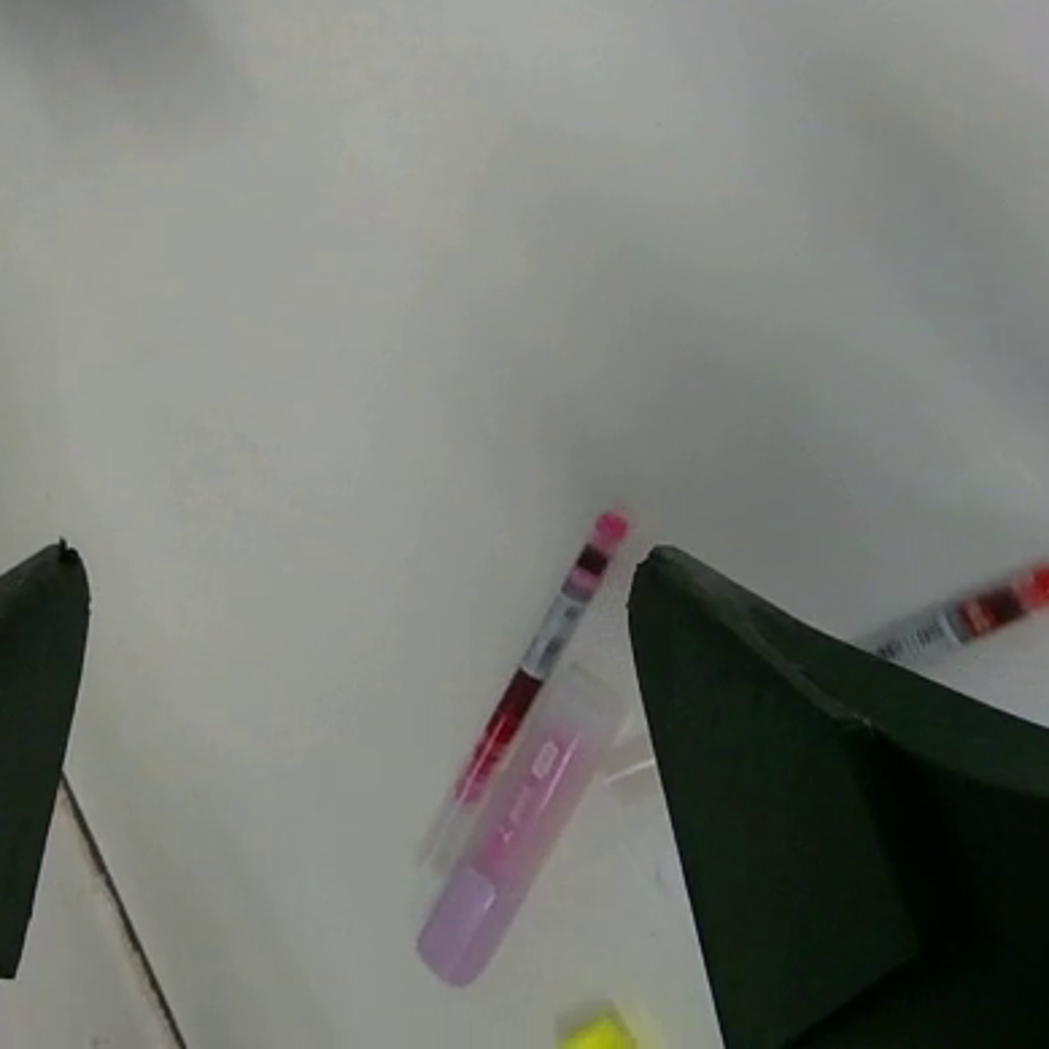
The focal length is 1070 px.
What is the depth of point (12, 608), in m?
0.12
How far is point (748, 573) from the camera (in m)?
0.32
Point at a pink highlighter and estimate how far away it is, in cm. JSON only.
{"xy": [570, 726], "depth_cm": 34.0}
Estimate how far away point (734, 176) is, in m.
0.32
